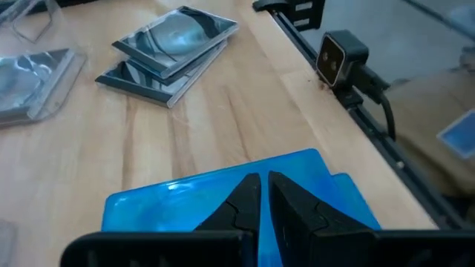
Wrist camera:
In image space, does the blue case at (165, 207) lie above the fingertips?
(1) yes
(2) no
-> 2
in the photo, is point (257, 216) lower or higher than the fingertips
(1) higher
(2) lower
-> 2
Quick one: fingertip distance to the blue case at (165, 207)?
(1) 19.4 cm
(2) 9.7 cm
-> 2
